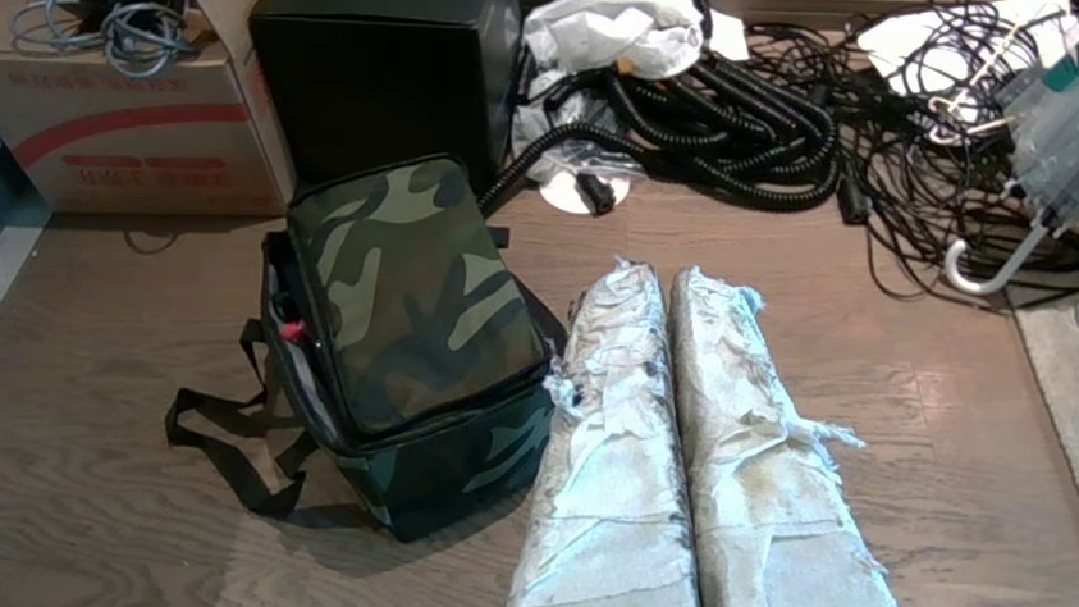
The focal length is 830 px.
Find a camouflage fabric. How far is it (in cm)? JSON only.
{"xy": [416, 299], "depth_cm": 74.6}
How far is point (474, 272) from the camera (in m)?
0.759
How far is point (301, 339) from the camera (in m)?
0.761
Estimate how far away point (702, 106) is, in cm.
108.6
